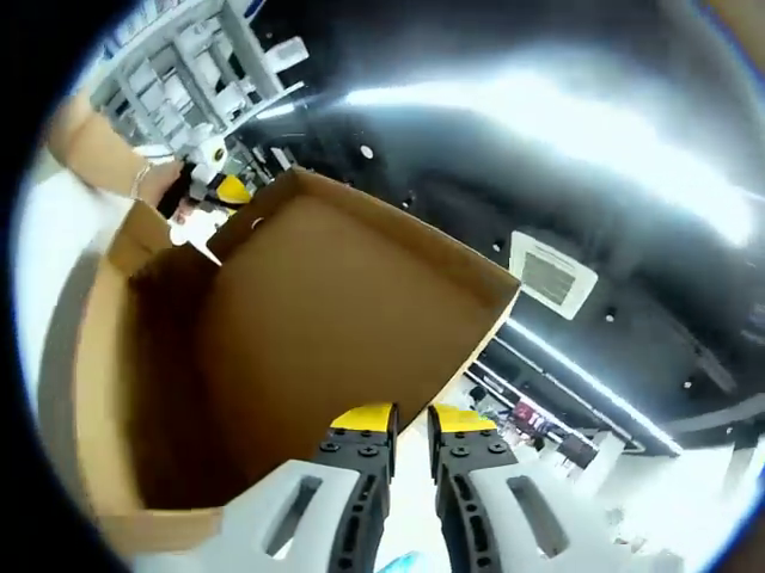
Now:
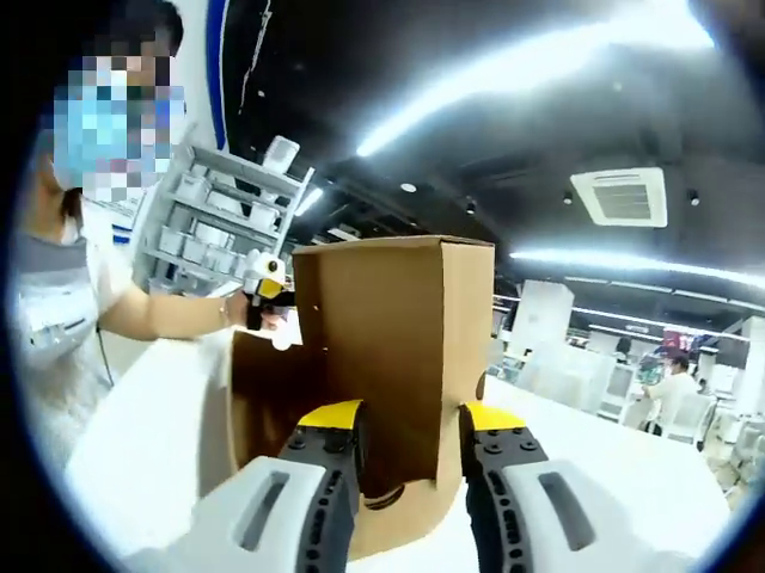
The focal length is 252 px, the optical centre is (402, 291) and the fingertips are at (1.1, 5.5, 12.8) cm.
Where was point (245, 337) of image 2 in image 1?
[146, 216]
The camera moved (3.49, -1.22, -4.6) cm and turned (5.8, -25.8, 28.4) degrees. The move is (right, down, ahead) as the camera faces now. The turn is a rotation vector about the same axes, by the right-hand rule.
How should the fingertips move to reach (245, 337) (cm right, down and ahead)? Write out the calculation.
Same point in image 1: (146, 216)
Lens distortion: too large to triangulate
Depth by eye ≈ 27.8 cm
Right of the camera ≈ -20.5 cm
Down from the camera ≈ 5.9 cm
From the fingertips = (right, down, depth) - fingertips = (-20.5, 5.9, 27.8) - (1.1, 5.5, 12.8) = (-21.6, 0.4, 15.0) cm
Between the fingers? no
